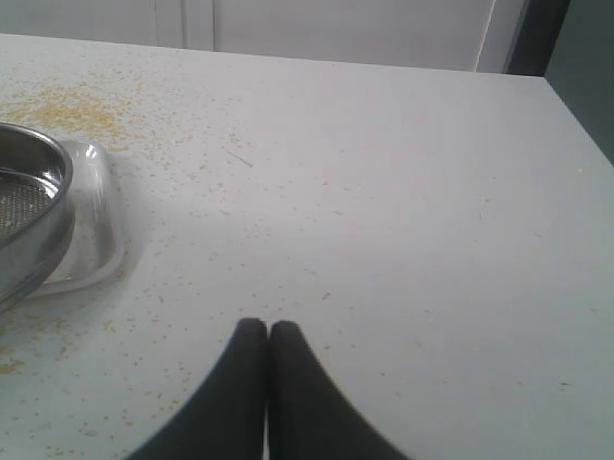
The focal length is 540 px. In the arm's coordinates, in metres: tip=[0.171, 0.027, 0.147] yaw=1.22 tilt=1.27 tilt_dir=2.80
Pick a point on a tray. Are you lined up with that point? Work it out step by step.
Tray: at (101, 232)
Spot straight below the gripper: below the image
Offset right in the image: about -0.122 m
Offset up in the image: about 0.232 m
Image right, in the arm's axes = (cos(yaw), sin(yaw)) = (cos(1.22), sin(1.22)) = (0.344, 0.939)
Image up, in the arm's axes = (-sin(yaw), cos(yaw)) = (-0.939, 0.344)
Move = offset right * image right + offset up * image up = -0.122 * (0.344, 0.939) + 0.232 * (-0.939, 0.344) = (-0.260, -0.035) m
New position = tip + move = (0.171, 0.027) + (-0.260, -0.035) = (-0.089, -0.008) m
Distance to move = sqrt((-0.260)^2 + (-0.035)^2) = 0.262 m
Lined up (within 0.02 m)? 0.262 >= 0.02, so no
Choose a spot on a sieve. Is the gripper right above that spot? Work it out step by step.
Sieve: at (3, 199)
Spot straight below the gripper: below the image
Offset right in the image: about -0.199 m
Offset up in the image: about 0.256 m
Image right, in the arm's axes = (cos(yaw), sin(yaw)) = (cos(1.22), sin(1.22)) = (0.344, 0.939)
Image up, in the arm's axes = (-sin(yaw), cos(yaw)) = (-0.939, 0.344)
Move = offset right * image right + offset up * image up = -0.199 * (0.344, 0.939) + 0.256 * (-0.939, 0.344) = (-0.309, -0.099) m
New position = tip + move = (0.171, 0.027) + (-0.309, -0.099) = (-0.138, -0.072) m
Distance to move = sqrt((-0.309)^2 + (-0.099)^2) = 0.324 m
Lined up (within 0.02 m)? 0.324 >= 0.02, so no
